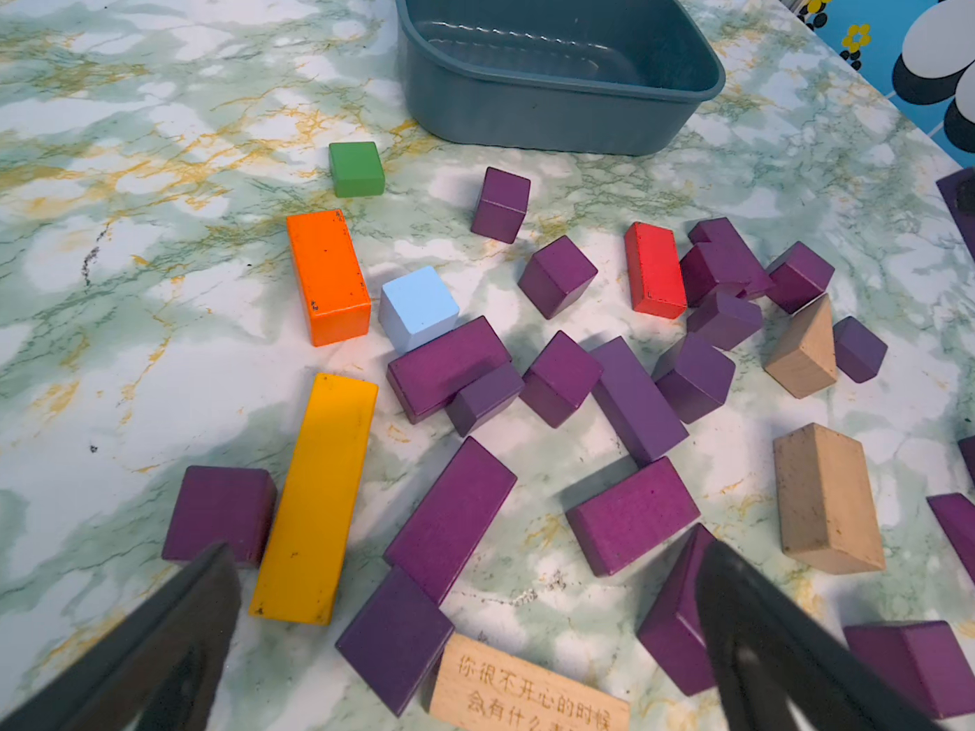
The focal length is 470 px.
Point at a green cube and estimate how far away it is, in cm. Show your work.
Location: (358, 172)
Edges: (354, 142), (359, 195)
Apparent span = √((359 - 354)² + (195 - 142)²) = 53 px
Physical span ≈ 3.3 cm
Depth = focal length × physical span / apparent span = 470 × 3.3 / 53 = 29.3 cm
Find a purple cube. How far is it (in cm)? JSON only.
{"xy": [228, 498], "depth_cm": 17.3}
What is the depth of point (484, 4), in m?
0.401
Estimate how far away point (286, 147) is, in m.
0.304
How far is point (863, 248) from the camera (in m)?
0.390
